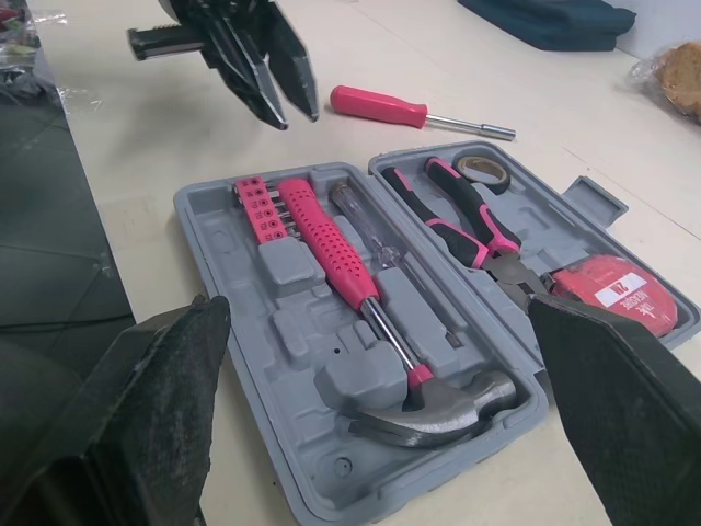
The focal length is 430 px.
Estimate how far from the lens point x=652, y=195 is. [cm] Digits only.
37.1
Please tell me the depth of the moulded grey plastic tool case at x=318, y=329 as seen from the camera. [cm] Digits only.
20.3
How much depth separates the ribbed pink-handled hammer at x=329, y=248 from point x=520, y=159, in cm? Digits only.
14.3
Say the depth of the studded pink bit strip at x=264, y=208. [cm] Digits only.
24.9
